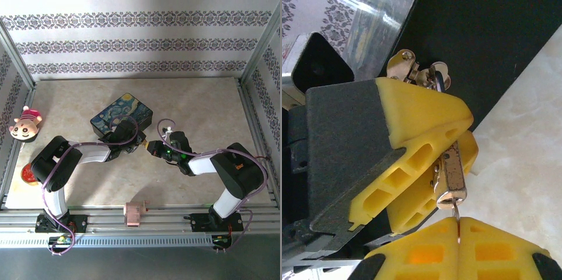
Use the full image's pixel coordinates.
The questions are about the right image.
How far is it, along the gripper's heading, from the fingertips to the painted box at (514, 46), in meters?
0.081 meters
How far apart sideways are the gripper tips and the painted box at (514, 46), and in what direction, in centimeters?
Right: 3.5 centimeters
